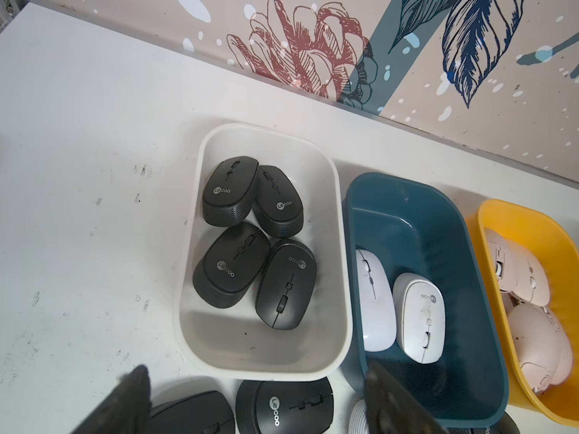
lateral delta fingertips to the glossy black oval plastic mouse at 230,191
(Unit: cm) 2.8 centimetres left
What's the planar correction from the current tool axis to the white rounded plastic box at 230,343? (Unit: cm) 2.6 centimetres left and 13.5 centimetres down
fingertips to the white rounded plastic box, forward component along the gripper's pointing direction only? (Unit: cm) 12.9 centimetres
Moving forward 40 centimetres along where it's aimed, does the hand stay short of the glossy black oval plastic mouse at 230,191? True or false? false
